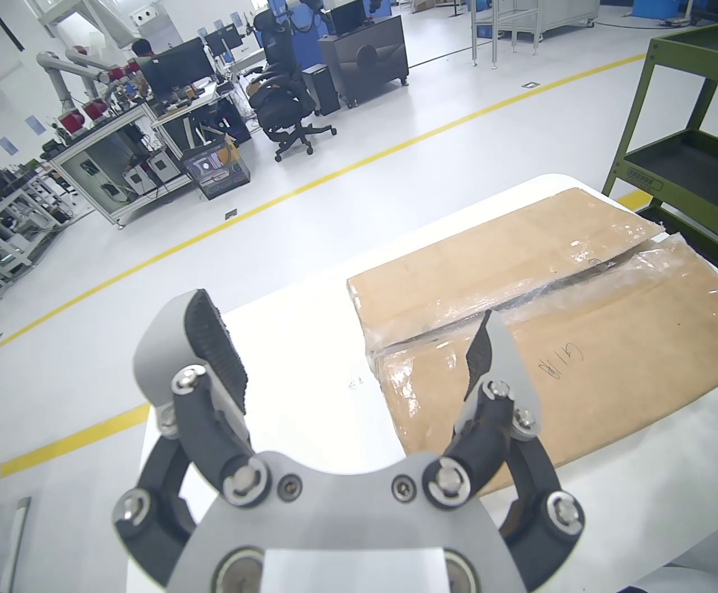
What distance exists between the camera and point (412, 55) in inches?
146.37

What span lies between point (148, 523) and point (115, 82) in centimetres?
401.8

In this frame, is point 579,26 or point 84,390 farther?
point 579,26

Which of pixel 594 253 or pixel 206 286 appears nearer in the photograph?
pixel 594 253

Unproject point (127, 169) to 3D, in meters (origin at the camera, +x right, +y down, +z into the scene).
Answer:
(-2.379, -1.387, 2.708)

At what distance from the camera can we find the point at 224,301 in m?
1.62

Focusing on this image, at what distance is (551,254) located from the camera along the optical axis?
0.27 metres

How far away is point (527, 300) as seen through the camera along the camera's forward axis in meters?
0.24

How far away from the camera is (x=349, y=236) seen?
1657mm

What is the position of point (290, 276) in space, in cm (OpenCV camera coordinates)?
(-34.8, -13.5, 158.4)

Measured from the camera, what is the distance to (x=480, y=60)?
295.9cm

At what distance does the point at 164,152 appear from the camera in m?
2.63

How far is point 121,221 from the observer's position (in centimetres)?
301.1

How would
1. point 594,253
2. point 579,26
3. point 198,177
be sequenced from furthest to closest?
1. point 579,26
2. point 198,177
3. point 594,253

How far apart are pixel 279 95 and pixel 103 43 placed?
7.352ft

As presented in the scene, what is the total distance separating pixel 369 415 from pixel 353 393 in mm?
43

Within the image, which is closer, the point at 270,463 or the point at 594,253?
the point at 270,463

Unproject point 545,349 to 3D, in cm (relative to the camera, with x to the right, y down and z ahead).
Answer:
(15.9, 4.0, 21.2)

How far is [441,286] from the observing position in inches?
11.33

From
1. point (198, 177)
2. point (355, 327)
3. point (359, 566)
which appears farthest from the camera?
point (198, 177)

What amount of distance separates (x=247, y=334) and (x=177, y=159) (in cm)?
293.0

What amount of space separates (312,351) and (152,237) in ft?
9.14

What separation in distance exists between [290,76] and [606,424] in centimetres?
336.4
